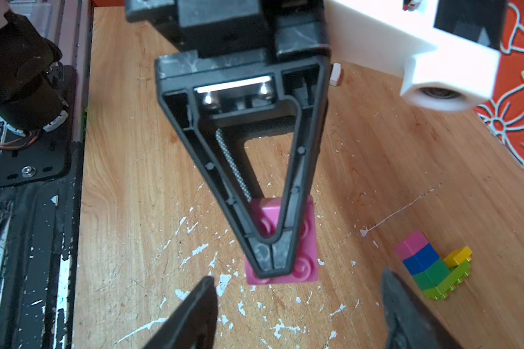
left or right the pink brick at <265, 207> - left
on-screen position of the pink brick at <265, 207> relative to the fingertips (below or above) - above
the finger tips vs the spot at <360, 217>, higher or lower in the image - lower
